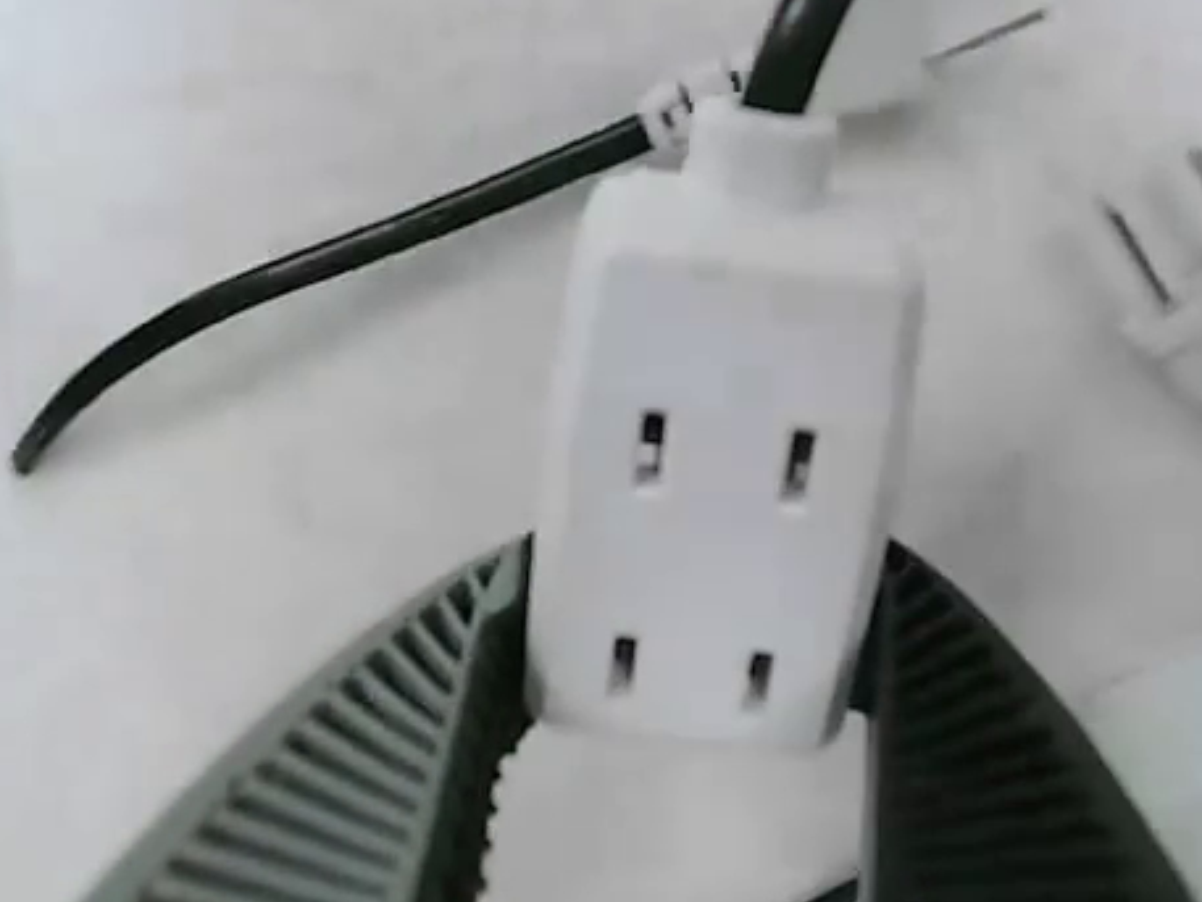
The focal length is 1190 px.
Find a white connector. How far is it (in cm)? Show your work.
Pixel: (743, 301)
Edge pixels: (691, 734), (767, 115)
Apparent span = √((767 − 691)² + (734 − 115)²) = 624 px
Physical span ≈ 5.7 cm
Depth = focal length × physical span / apparent span = 1190 × 5.7 / 624 = 10.9 cm
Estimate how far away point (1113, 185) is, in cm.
14.6
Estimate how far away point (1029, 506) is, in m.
0.160
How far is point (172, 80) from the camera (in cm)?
15.8
